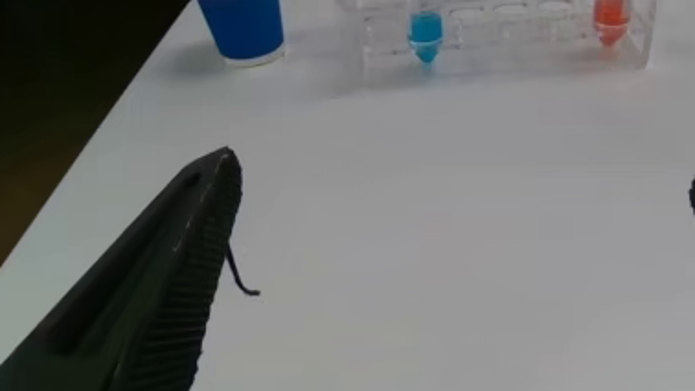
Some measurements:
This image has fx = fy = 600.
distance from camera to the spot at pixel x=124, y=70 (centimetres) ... 229.1
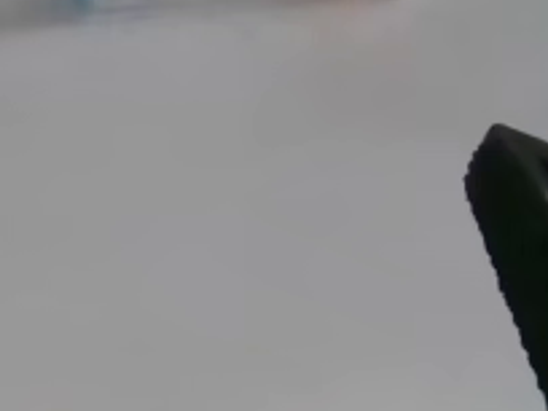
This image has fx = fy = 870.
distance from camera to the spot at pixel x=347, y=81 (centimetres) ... 43.0
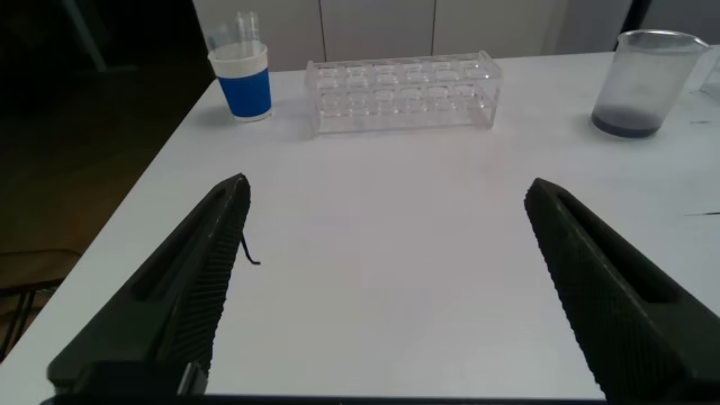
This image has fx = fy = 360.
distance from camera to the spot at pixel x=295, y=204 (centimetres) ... 37.8
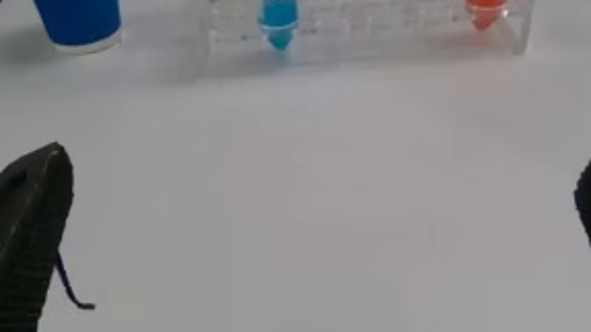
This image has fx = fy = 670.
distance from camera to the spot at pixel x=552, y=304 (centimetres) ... 30.7
